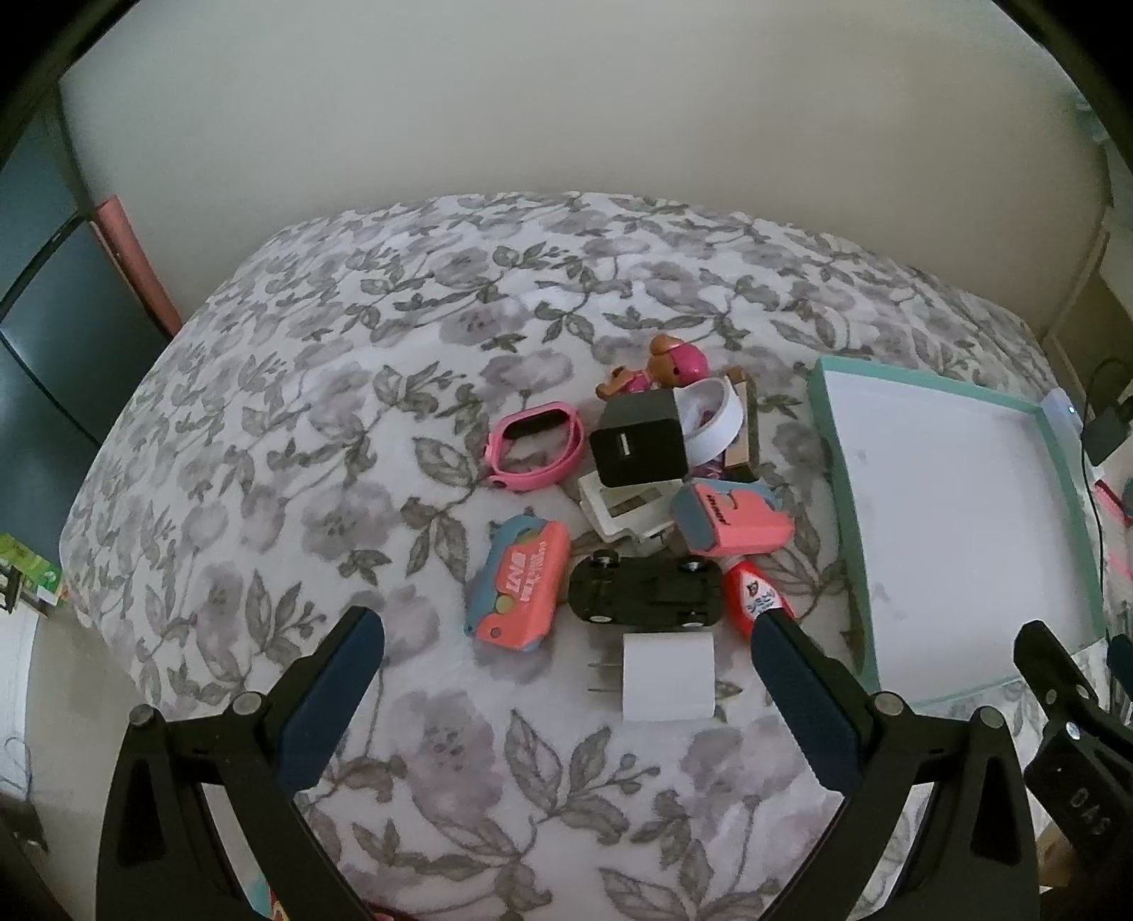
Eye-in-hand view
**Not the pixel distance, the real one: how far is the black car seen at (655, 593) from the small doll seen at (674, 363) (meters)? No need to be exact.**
About 0.14 m

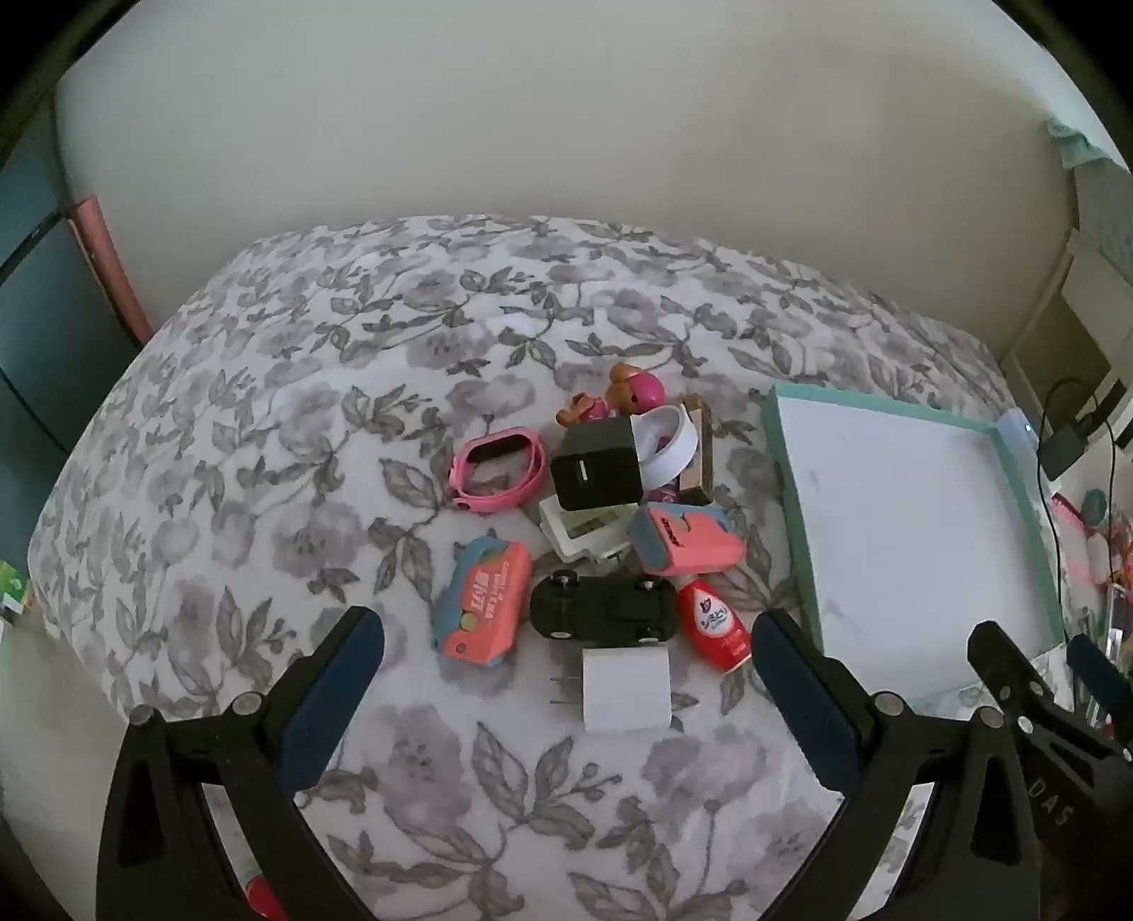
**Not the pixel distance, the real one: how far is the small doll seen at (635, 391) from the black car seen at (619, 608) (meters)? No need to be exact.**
About 0.14 m

